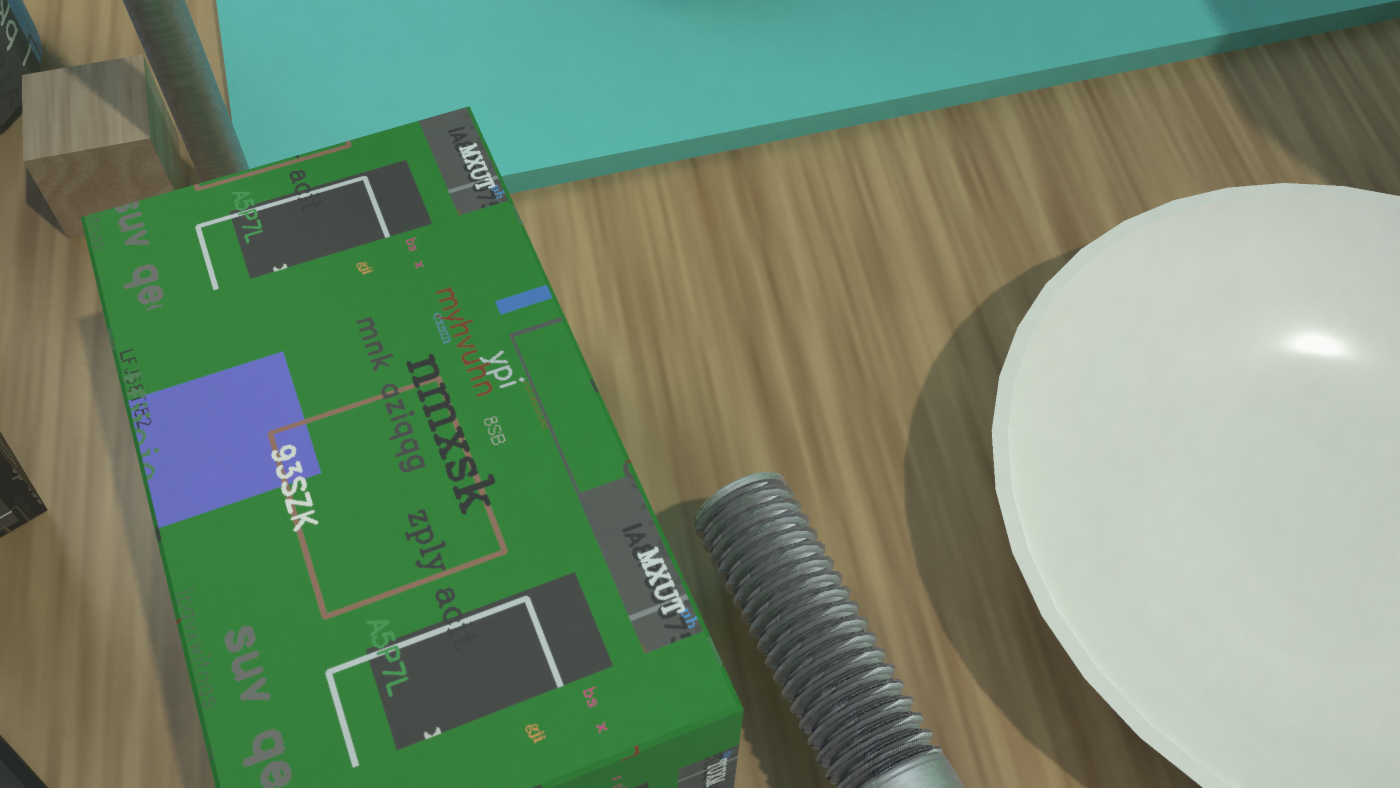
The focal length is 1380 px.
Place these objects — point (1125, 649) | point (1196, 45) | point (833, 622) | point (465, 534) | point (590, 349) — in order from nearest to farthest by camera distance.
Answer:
point (465, 534) < point (833, 622) < point (1125, 649) < point (590, 349) < point (1196, 45)

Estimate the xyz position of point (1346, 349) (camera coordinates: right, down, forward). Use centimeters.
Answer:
(14.1, -1.0, 30.0)

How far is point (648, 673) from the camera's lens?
19.6 cm

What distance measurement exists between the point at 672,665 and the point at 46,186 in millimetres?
197

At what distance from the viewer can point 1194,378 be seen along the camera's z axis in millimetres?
297

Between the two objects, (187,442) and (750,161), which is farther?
(750,161)

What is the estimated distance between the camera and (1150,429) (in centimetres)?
29.1

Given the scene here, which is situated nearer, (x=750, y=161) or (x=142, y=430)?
(x=142, y=430)

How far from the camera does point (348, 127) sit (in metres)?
0.331

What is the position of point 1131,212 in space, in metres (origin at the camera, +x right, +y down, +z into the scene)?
(0.103, -0.043, 0.330)

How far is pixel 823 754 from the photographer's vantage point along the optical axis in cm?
23.3

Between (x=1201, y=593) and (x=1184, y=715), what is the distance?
0.102ft

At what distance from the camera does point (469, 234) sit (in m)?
0.239

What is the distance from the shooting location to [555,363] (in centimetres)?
22.5

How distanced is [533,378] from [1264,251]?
0.169 meters

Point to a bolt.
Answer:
[817, 639]

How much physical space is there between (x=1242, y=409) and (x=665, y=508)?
0.126 meters

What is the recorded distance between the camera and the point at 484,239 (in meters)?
0.238
